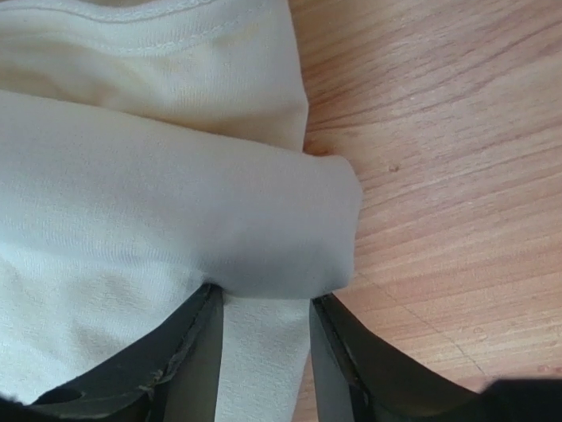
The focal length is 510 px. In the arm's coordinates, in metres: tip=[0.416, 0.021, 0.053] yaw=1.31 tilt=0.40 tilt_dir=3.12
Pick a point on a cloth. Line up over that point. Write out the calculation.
Cloth: pixel (265, 376)
Spot straight below the gripper: (263, 301)
Gap right in the image ≈ 0.000 m
Gap up in the image ≈ -0.025 m
Image right, in the arm's axes = (cos(yaw), sin(yaw)) = (cos(1.31), sin(1.31)) = (0.258, 0.966)
Image up, in the arm's axes = (-sin(yaw), cos(yaw)) = (-0.966, 0.258)
Move = gap right · image right + gap up · image up = 0.000 · (0.258, 0.966) + (-0.025) · (-0.966, 0.258) = (0.024, -0.006) m
New position = tip + move = (0.416, 0.021) + (0.024, -0.006) = (0.440, 0.015) m
Length of the move = √(0.024² + (-0.006)²) = 0.025 m
Lined up before moving (within 0.02 m)? 0.025 ≥ 0.02, so no
